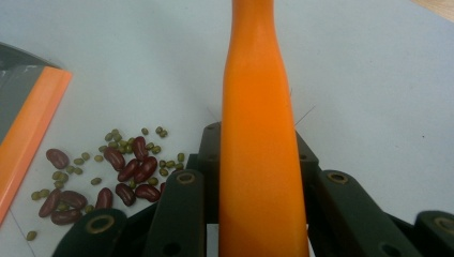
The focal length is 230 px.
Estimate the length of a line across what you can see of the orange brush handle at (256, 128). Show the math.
Physical span ≈ 2.4 cm
Opposite edges: (222, 128), (293, 128)
Span in pixels = 293 - 222 = 71 px
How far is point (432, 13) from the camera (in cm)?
18.0
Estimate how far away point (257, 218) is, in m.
0.064
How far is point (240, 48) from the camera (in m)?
0.089
